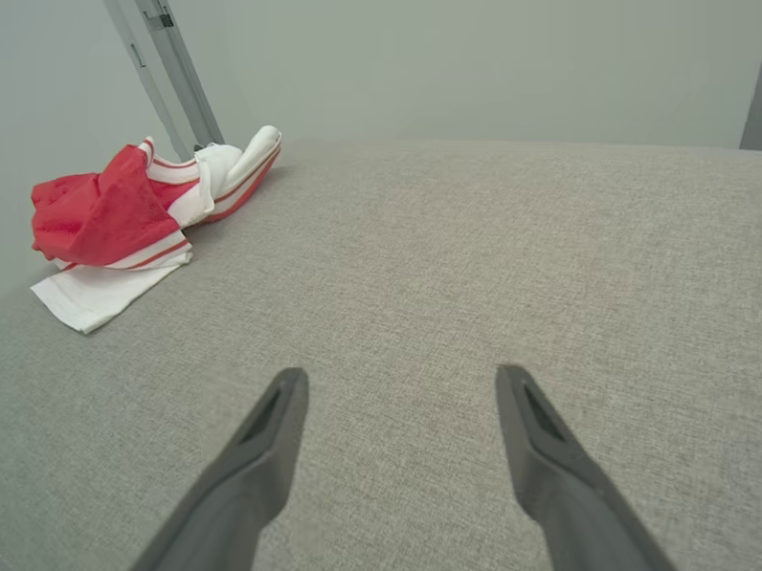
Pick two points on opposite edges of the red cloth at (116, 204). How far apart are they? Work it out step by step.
Actual size ≈ 10.8 cm
Endpoints: (34, 241), (167, 183)
Apparent size = √((167 − 34)² + (241 − 183)²) = 145 px
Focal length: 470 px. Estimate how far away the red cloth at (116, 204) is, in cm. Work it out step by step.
Depth = focal length × actual size ÷ apparent size = 470 × 10.8 ÷ 145 = 35.0 cm
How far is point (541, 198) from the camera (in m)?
0.323
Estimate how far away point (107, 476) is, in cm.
24.0
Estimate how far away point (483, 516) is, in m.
0.176
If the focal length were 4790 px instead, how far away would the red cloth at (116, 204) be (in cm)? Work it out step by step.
Depth = focal length × actual size ÷ apparent size = 4790 × 10.8 ÷ 145 = 356.8 cm
